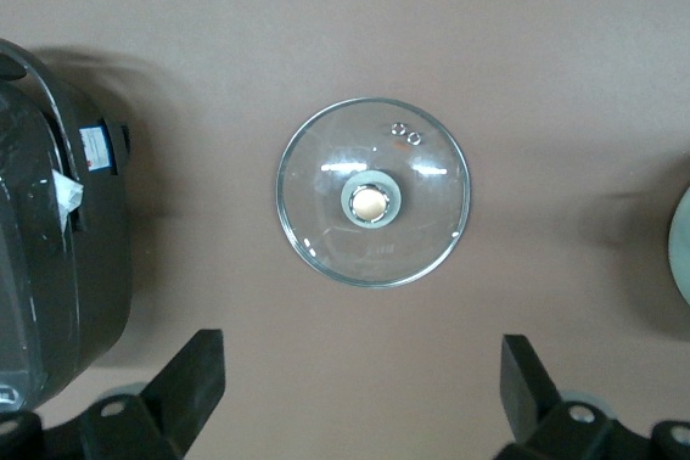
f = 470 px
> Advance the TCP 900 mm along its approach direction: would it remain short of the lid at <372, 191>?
no
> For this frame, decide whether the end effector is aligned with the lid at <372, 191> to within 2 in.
yes
